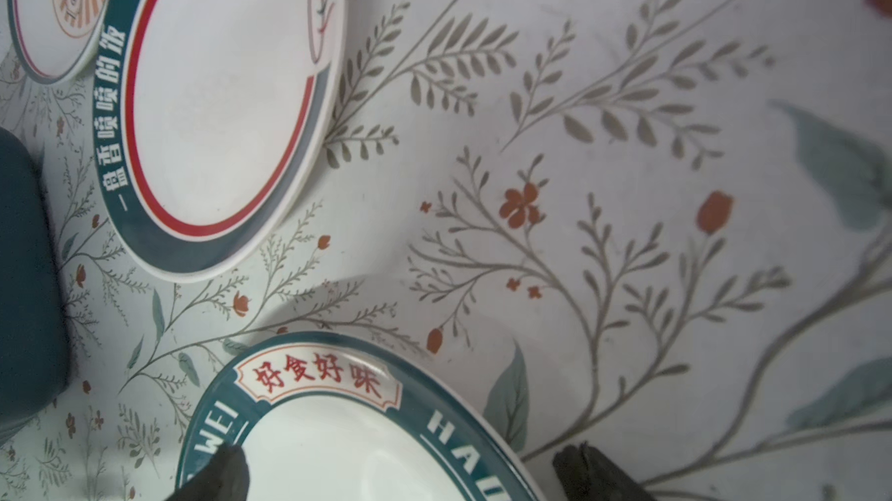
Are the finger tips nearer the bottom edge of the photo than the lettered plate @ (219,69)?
Yes.
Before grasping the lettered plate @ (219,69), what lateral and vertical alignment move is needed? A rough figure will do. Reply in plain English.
To point right at the lettered plate @ (219,69), I need to shift 4 in to the left and 4 in up.
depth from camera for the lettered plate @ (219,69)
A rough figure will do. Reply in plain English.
From the lens, the lettered plate @ (219,69) is about 6 in away.
